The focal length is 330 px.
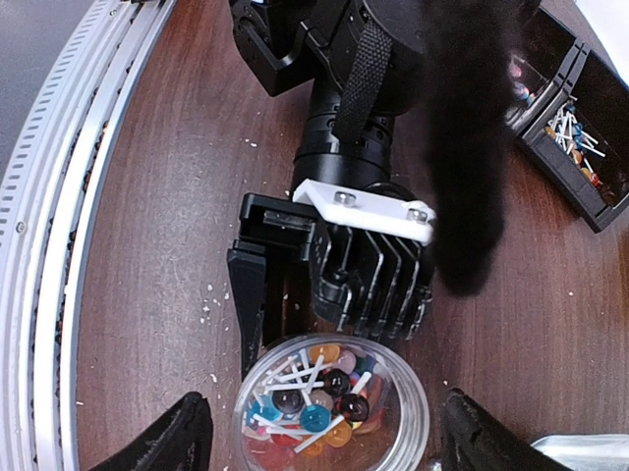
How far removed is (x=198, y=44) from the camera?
0.285 meters

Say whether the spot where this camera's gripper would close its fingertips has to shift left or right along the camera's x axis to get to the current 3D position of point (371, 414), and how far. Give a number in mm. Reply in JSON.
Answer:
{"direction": "right", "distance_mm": 23}

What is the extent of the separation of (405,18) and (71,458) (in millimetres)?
348

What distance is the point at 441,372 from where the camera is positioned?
21.5cm

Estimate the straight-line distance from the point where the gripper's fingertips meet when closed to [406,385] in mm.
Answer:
30

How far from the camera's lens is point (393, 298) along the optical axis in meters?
0.088

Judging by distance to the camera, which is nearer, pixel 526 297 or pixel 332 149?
pixel 332 149

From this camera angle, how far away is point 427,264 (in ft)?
0.310

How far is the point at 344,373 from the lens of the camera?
14.8 centimetres

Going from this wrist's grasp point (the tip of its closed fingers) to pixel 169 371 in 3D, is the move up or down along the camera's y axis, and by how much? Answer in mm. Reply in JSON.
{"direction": "down", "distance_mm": 40}

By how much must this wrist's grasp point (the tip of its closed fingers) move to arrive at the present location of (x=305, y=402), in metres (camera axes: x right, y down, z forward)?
(-0.008, 0.024, 0.048)

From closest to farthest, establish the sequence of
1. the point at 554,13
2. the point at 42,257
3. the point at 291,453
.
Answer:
the point at 291,453 → the point at 42,257 → the point at 554,13

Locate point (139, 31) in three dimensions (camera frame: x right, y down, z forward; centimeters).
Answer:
(-20.2, -22.6, 28.8)

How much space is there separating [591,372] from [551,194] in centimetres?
17.8

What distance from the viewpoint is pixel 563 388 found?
21.6 centimetres

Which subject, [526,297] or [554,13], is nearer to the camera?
[526,297]

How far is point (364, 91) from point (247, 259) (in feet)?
0.304

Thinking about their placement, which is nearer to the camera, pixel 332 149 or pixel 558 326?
pixel 332 149

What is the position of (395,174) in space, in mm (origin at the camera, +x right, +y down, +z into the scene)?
(61, -47, 258)

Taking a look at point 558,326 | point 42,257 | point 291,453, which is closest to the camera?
point 291,453

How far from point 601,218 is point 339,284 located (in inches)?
11.34

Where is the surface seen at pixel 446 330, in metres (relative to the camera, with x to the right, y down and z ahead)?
(0.093, 0.071, 0.224)

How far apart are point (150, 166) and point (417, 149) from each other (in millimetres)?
220

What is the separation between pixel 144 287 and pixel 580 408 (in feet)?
1.259

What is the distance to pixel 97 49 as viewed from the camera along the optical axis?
27.6 centimetres

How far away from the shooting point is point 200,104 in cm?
26.3

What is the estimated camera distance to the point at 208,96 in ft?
0.873
